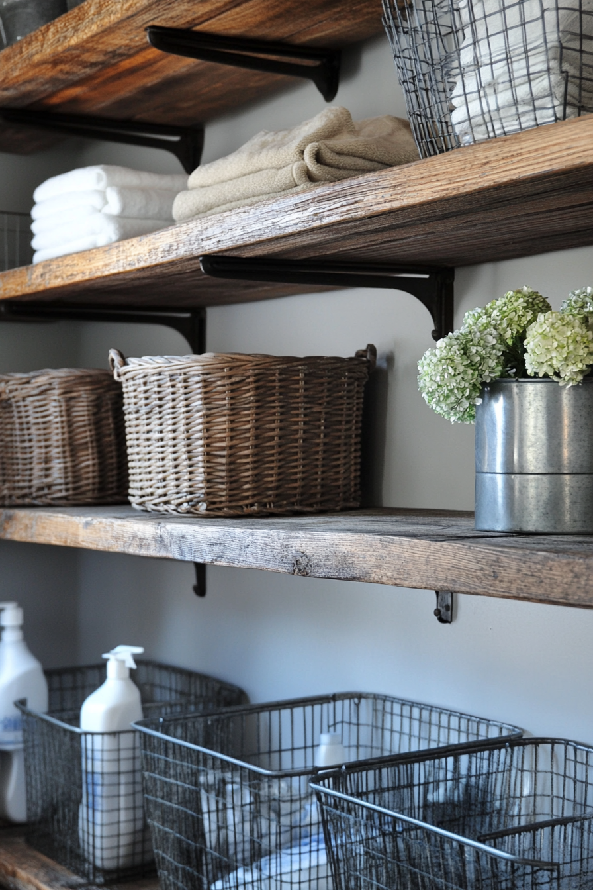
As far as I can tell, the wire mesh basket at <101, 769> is 213 cm from the camera.
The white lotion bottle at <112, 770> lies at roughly 215 cm from the camera.
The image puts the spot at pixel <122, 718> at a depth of 217 cm.
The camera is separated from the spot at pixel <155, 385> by 196 cm.
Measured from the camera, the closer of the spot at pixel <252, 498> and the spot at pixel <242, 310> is the spot at pixel <252, 498>.
